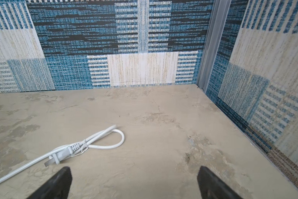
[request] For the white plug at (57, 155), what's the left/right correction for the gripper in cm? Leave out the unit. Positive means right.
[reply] -13.6
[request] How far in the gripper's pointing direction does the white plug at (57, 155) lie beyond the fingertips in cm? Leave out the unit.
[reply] 10.6
